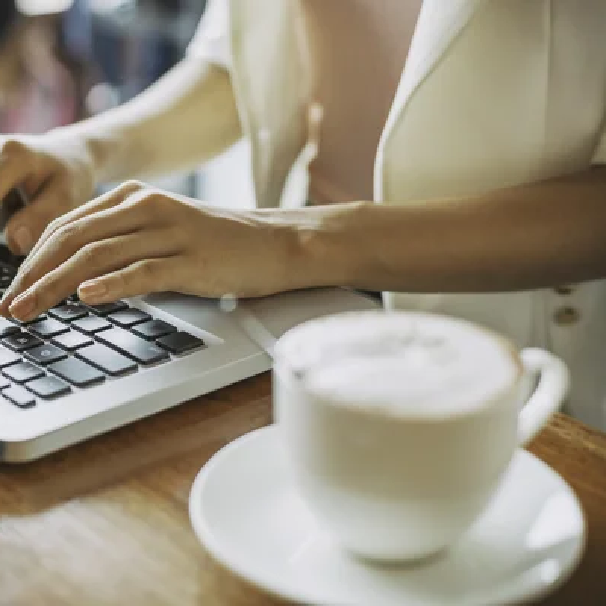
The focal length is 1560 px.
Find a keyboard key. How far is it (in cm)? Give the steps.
Pixel: (132, 346)
Edges: (99, 334), (167, 358)
Apparent size = sqrt((167 - 99)^2 + (358 - 334)^2) = 72 px
Real size: about 4.0 cm
Depth = focal length * real size / apparent size = 1560 * 4.0 / 72 = 86.7 cm
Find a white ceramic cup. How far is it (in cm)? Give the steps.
Pixel: (406, 455)
Edges: (291, 467), (561, 403)
Apparent size = sqrt((561 - 291)^2 + (467 - 403)^2) = 277 px
Real size: about 11.9 cm
Depth = focal length * real size / apparent size = 1560 * 11.9 / 277 = 67.0 cm
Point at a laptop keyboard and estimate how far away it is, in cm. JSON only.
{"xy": [34, 343], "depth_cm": 87.0}
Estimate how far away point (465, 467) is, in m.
0.662
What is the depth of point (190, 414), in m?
0.829
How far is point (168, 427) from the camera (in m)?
0.816
